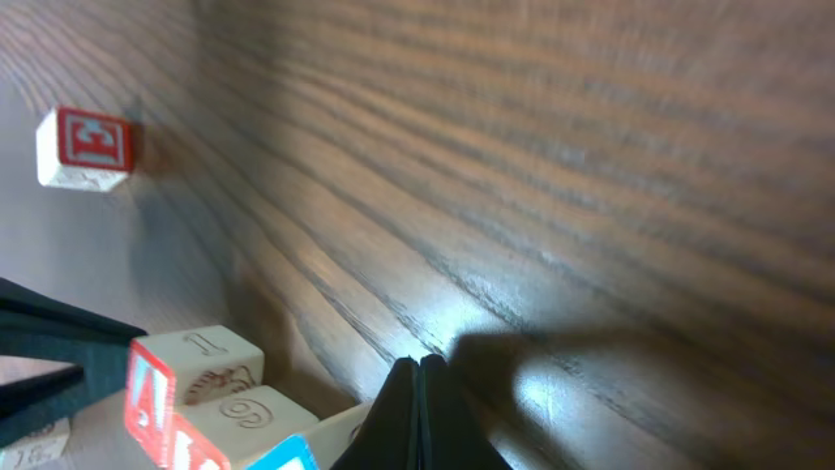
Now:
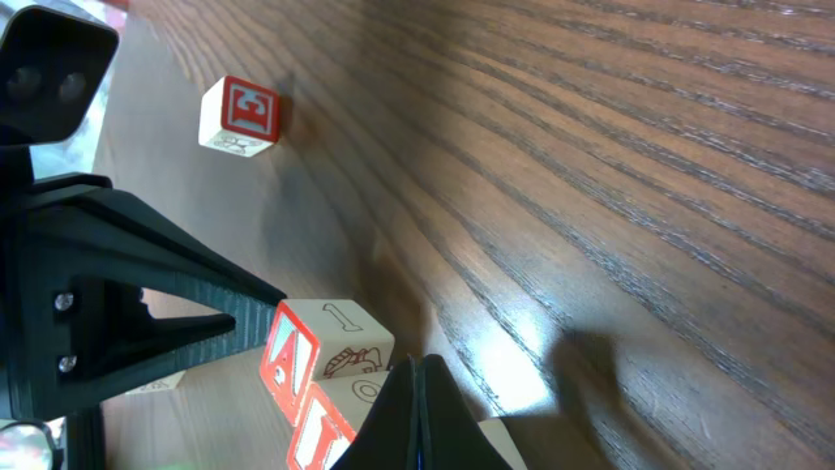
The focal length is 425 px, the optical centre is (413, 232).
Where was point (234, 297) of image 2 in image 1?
[74, 344]
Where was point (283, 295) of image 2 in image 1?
[142, 333]
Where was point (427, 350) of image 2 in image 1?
[292, 359]
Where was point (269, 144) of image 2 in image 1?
[124, 175]
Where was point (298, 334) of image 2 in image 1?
[153, 370]
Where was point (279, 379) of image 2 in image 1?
[144, 422]
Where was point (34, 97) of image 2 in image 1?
out of view
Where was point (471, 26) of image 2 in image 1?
[293, 39]
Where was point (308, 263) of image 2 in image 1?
[177, 293]
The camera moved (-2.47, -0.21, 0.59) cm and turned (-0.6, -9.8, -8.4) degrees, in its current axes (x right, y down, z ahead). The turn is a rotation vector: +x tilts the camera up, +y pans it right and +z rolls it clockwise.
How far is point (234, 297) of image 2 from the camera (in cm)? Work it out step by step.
In image 1: (74, 344)
Lens distortion: small
Without the rotation = (74, 344) rotated by (0.6, 9.8, 8.4) degrees = (169, 287)
Disparity in x = 169 − 234 = -65 px
Pixels from centre = 169 − 413 = -244 px
Depth = (focal length × move right − pixels from centre × move ahead) / disparity = (425 × (-2.47) − (-244) × 0.59) / (-65) = (-1049.75 − (-143.96)) / (-65) = -905.79 / (-65) = 13.9 cm
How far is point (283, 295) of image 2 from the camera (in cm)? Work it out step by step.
In image 1: (142, 333)
Lens distortion: small
Without the rotation = (142, 333) rotated by (0.6, 9.8, 8.4) degrees = (225, 288)
Disparity in x = 225 − 283 = -58 px
Pixels from centre = 225 − 413 = -188 px
Depth = (focal length × move right − pixels from centre × move ahead) / disparity = (425 × (-2.47) − (-188) × 0.59) / (-58) = (-1049.75 − (-110.92)) / (-58) = -938.83 / (-58) = 16.2 cm
